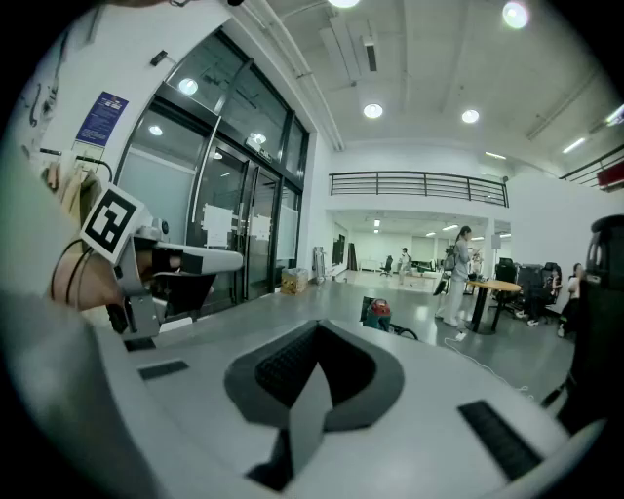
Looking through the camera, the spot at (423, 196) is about 3.77 m away.
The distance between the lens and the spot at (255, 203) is 2.47 m.
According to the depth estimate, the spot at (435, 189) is 3.74 m from the camera.
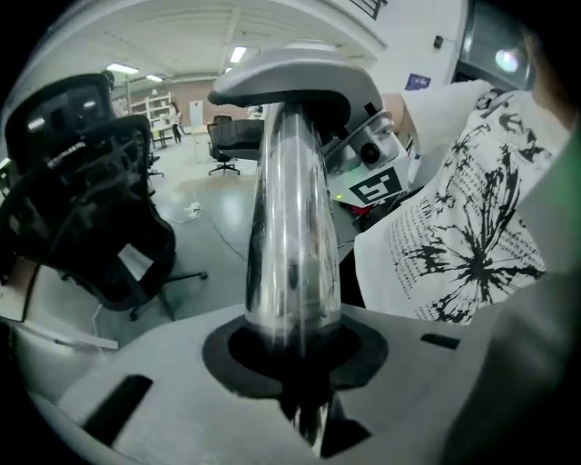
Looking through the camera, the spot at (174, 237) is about 0.59 m away.
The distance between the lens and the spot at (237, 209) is 1.60 m.
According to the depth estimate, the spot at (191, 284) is 0.90 m from the camera.
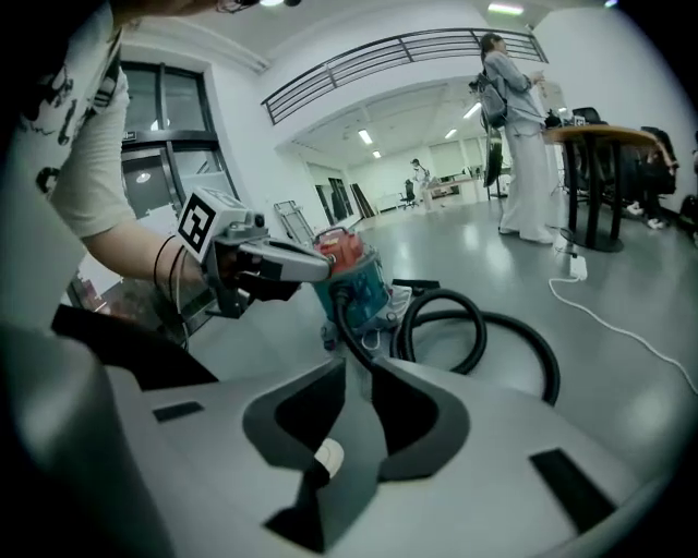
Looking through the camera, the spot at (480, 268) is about 0.86 m away.
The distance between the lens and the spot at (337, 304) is 0.53 m.
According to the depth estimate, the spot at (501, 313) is 0.54 m from the camera.
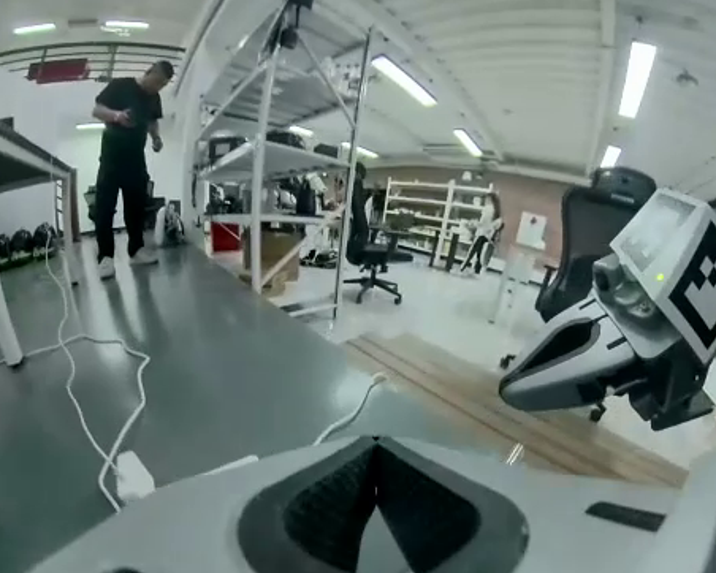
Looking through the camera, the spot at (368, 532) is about 0.26 m away.
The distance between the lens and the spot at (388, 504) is 0.09 m.
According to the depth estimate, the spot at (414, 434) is 0.46 m from the camera.
